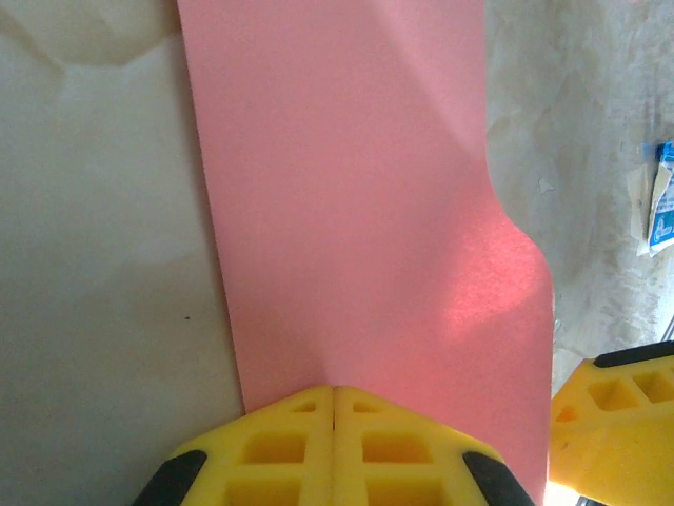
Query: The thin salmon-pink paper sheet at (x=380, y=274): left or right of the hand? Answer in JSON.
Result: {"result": "right"}
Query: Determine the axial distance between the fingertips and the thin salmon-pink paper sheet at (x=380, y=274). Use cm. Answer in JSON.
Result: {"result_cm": 2.2}
